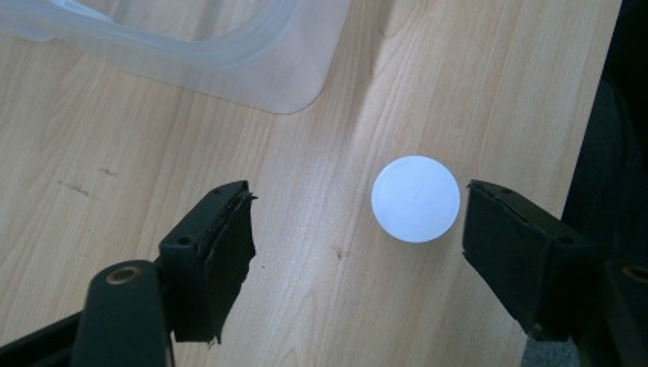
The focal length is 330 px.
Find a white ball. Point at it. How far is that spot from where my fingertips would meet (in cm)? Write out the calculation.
Where the fingertips would meet: pixel (352, 205), depth ≈ 11.4 cm
White ball: pixel (414, 193), depth ≈ 15.2 cm
Forward = object depth − fingertip depth = 15.2 − 11.4 = 3.8 cm
Right of the fingertips ≈ 3.2 cm
Down from the fingertips ≈ -0.3 cm
Distance = √(forward² + right² + down²) = √(3.8² + 3.2² + (-0.3)²) = 5.0 cm
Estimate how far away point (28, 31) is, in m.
0.26
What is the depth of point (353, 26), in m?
0.22
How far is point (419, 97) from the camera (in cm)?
20.8
